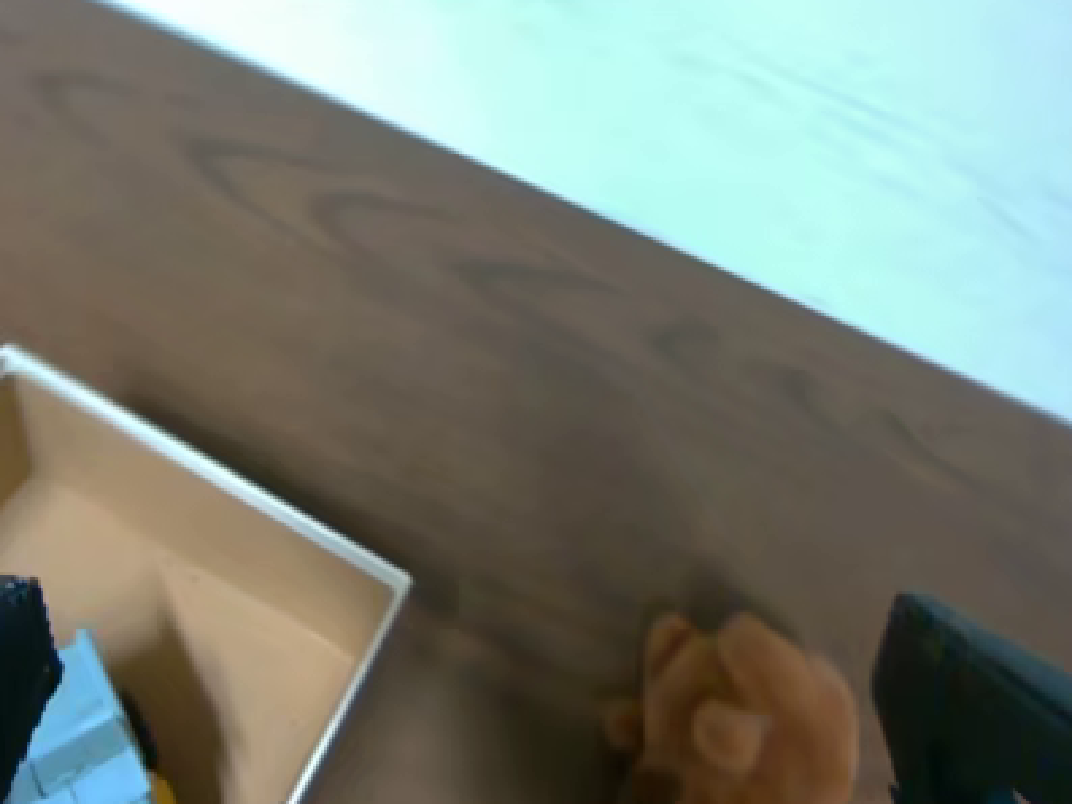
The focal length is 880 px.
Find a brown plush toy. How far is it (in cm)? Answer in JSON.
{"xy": [738, 727], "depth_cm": 35.3}
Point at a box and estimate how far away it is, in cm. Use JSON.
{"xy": [233, 605], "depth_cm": 40.5}
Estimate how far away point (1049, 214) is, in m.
0.53
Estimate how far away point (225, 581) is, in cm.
41.0
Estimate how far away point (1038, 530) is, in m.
0.56
